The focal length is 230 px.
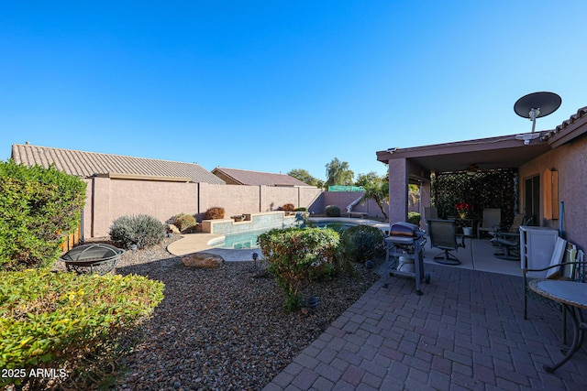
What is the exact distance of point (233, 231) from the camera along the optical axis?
39.8ft

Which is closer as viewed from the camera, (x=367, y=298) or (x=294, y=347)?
(x=294, y=347)

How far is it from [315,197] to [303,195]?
69.2 inches

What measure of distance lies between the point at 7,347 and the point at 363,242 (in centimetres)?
559

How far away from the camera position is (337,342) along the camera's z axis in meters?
2.62

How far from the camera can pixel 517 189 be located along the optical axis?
28.8 ft

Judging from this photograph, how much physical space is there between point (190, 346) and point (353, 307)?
227 cm

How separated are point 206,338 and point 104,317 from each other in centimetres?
150

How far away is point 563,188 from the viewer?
4.58 meters

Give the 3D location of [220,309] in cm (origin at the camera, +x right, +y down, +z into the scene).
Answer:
(-108, 169, 338)

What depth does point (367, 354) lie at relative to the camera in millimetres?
2414

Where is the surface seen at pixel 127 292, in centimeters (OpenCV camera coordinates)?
(-144, 84, 197)

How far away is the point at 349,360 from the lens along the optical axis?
7.66ft

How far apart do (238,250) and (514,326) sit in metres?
6.13

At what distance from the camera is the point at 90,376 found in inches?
57.1

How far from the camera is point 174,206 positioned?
1189cm

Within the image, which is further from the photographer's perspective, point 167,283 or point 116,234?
point 116,234

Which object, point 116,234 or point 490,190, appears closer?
point 116,234

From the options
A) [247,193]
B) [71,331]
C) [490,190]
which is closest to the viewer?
[71,331]

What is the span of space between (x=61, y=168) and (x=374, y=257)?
48.8 feet

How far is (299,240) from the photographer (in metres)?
3.11

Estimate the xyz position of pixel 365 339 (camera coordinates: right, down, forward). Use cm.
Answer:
(85, 170, 268)

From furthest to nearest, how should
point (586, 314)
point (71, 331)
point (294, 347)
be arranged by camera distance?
point (586, 314)
point (294, 347)
point (71, 331)
